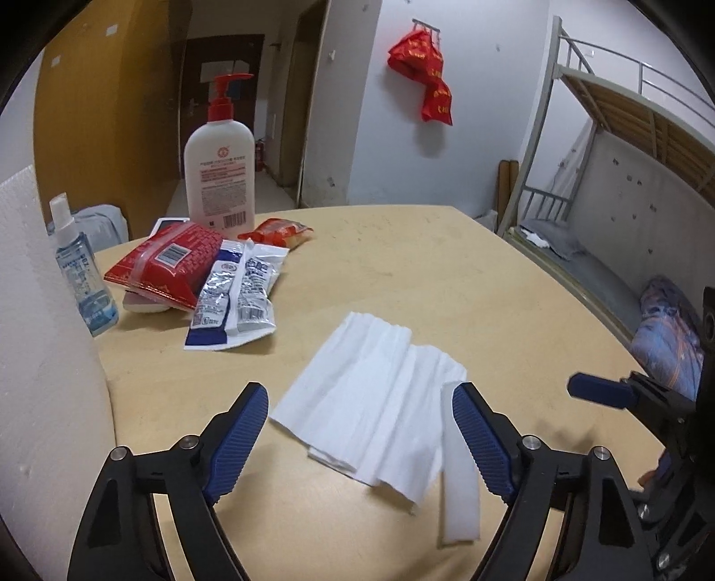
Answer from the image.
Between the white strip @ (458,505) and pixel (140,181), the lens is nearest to the white strip @ (458,505).
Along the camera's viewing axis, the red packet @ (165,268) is 7 in out.
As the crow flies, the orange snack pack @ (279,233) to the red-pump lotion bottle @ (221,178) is 4 in.
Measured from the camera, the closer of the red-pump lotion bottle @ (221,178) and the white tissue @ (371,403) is the white tissue.
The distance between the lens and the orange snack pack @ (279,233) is 11 in.
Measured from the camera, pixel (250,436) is 4 in away.
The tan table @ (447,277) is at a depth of 12 in.
